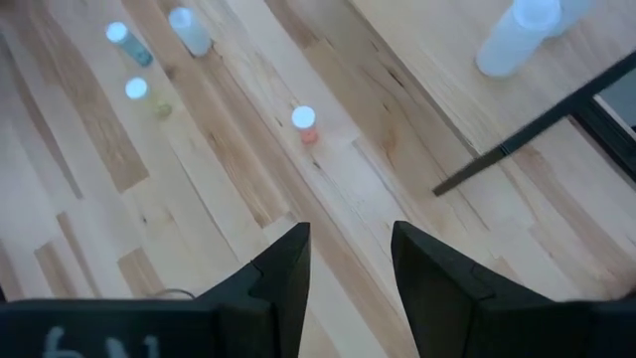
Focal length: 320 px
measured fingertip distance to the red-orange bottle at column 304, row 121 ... 269 millimetres
